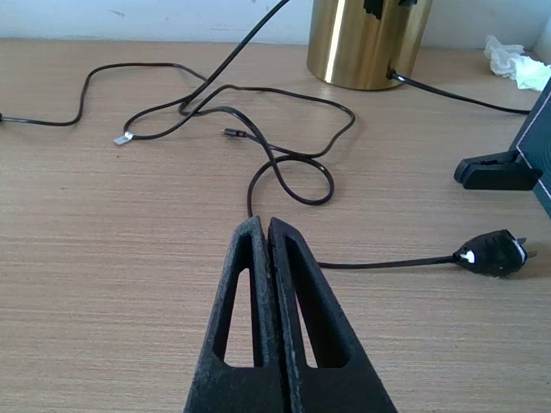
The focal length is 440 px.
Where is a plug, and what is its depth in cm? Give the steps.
Pixel: (491, 254)
Edges: (486, 233), (501, 276)
Size in pixels = √((501 − 486)² + (276 − 233)²) = 46 px
Actual size ≈ 3.1 cm
Distance from the camera = focal length × actual size / size in pixels = 440 × 3.1 / 46 = 29.7 cm
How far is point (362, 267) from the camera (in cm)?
31.2
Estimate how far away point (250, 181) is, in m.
0.371
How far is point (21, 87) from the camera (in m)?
0.470
